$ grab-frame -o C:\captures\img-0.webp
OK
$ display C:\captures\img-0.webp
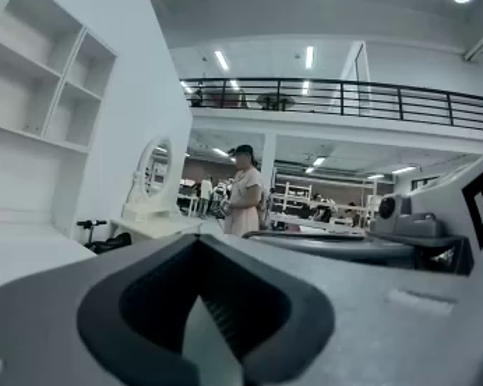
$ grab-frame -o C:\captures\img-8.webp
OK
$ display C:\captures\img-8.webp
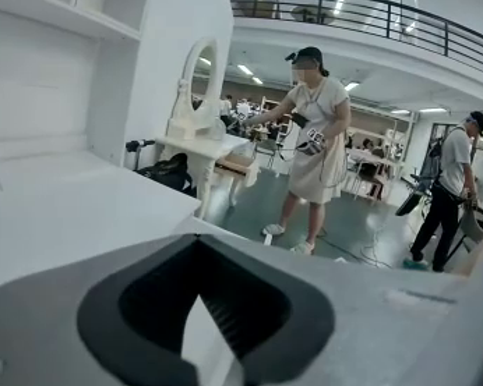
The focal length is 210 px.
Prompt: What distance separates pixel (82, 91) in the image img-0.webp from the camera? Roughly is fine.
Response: Its depth is about 3 ft.

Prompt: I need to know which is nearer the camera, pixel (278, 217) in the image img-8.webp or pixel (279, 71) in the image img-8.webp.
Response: Looks like pixel (278, 217) in the image img-8.webp.

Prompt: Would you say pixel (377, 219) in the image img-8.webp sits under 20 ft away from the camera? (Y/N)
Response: Y.

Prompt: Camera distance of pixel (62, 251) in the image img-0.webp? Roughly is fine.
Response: Approximately 3 ft.

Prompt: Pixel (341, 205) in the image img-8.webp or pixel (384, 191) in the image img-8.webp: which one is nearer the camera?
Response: Pixel (341, 205) in the image img-8.webp is nearer.

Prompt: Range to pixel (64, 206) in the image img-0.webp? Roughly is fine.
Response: 3 ft from the camera.

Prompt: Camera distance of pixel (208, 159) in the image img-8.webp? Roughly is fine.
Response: Approximately 4 ft.

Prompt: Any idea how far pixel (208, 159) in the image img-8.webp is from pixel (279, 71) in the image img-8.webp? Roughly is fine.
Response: Roughly 15 ft in a straight line.

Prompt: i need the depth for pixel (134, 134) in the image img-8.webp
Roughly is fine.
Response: About 3 ft.

